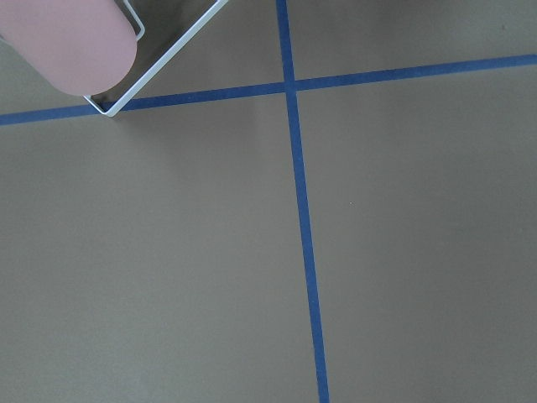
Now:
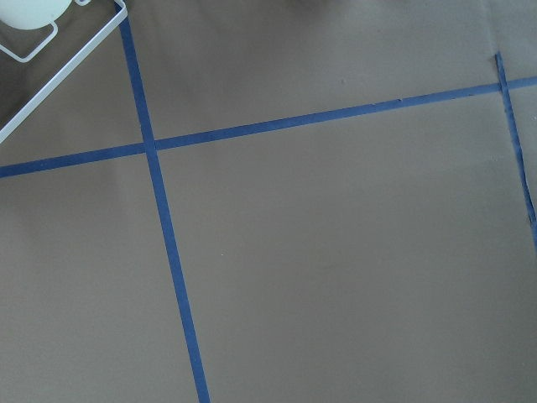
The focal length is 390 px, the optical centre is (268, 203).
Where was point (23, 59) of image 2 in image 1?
out of view
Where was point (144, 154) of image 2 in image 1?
[284, 94]
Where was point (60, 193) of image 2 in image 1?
[204, 126]
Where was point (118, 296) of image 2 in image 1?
[248, 230]
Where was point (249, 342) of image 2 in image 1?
[367, 293]
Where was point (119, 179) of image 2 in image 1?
[258, 117]
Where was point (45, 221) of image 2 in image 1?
[189, 151]
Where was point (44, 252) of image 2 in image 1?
[185, 180]
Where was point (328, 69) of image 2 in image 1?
[488, 11]
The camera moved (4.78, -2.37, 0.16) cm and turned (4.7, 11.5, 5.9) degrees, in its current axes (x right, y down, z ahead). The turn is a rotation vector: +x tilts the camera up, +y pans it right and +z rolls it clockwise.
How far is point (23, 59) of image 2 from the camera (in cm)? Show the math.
In image 1: out of view, so can't triangulate
Estimated depth ≈ 33.7 cm
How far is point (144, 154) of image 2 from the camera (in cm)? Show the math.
In image 1: (284, 94)
Lens distortion: small
With the camera's turn undone = (284, 94) rotated by (-4.7, -11.5, -5.9) degrees = (196, 129)
Disparity in x = 196 - 144 = 52 px
Pixels from centre = 196 - 268 = -72 px
Depth = (focal length · move right - pixels from centre · move ahead) / disparity = (390 · 4.78 - (-72) · 0.16) / 52 = (1864.2 - (-11.52)) / 52 = 1875.72 / 52 = 36.1 cm
